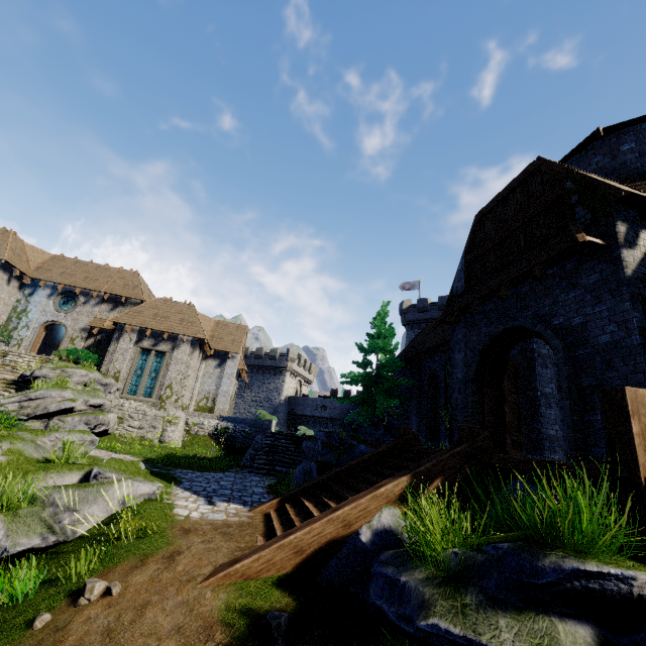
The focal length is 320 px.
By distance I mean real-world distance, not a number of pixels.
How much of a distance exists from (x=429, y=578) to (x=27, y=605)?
5.86 metres

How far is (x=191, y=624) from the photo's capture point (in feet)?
14.0

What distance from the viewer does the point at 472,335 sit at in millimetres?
11492

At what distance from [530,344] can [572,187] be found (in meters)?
6.22

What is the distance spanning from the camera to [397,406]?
76.0 ft

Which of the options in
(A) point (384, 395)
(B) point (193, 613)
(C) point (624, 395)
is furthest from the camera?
(A) point (384, 395)

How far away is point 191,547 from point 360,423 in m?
14.8

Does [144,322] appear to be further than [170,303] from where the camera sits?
No

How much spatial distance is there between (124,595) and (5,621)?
1.62 meters

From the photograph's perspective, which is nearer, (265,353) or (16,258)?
(16,258)

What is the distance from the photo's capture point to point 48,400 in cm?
1574

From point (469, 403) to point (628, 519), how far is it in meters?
6.95

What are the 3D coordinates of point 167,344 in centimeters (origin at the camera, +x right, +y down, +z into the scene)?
(-1182, 165, 2448)

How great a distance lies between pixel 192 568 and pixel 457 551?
423 centimetres

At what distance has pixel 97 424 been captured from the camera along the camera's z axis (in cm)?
1617

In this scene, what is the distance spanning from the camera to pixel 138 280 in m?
29.3

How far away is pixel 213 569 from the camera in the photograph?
523 cm

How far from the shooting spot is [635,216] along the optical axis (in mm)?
7457

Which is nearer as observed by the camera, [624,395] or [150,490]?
[624,395]

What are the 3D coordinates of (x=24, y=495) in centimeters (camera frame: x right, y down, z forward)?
(-626, 361, 678)

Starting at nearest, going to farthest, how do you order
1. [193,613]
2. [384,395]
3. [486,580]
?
1. [486,580]
2. [193,613]
3. [384,395]

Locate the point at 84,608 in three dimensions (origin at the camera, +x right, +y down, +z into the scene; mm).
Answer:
(-3334, 3983, 4512)

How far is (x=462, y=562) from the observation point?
3.40 metres
